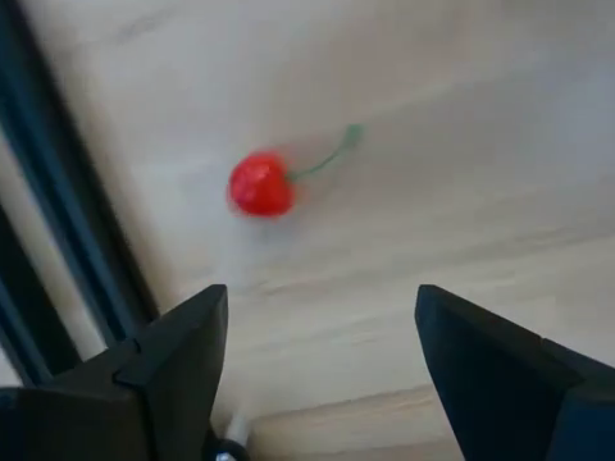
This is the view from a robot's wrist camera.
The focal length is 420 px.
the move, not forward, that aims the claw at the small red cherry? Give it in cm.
2.3 cm to the left and 1.7 cm up should do it.
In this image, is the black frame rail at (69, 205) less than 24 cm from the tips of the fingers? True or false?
True
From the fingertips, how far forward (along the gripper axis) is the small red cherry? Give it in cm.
About 6.4 cm, forward only.
